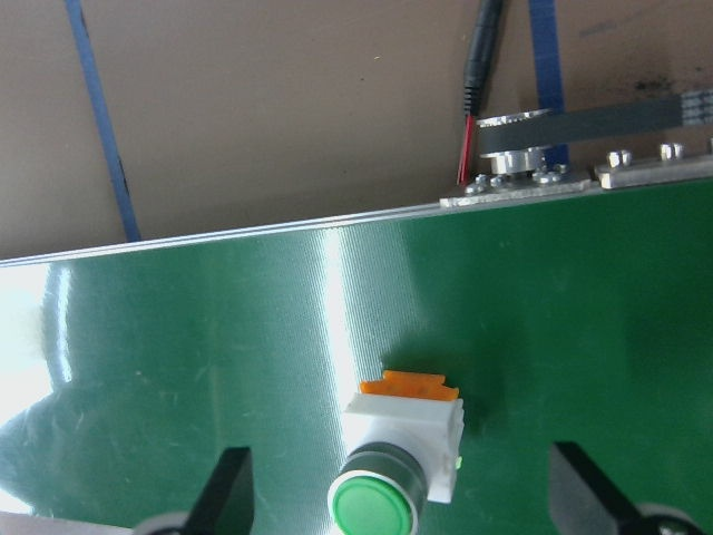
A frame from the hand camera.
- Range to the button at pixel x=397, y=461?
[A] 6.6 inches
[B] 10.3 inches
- A
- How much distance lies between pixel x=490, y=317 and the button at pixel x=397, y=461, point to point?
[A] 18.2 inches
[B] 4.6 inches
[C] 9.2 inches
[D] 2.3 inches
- D
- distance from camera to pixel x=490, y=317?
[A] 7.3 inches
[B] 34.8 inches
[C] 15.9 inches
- A
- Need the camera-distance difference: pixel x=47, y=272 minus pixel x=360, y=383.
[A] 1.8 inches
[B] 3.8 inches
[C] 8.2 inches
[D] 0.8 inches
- A
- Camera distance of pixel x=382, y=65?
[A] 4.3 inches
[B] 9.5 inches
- B
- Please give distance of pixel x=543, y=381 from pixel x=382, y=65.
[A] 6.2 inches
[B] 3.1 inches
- A
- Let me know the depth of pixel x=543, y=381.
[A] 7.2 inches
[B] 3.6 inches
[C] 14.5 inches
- A
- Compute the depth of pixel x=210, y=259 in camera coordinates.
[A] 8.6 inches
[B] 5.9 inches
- A
